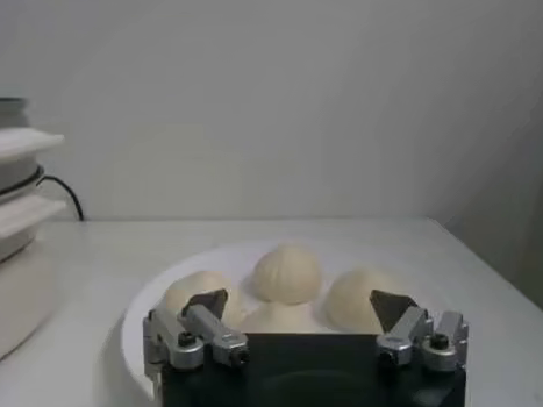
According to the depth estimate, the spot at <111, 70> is 22.6 in from the camera.
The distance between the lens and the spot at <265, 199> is 24.5 in.
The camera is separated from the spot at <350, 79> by 22.1 in.
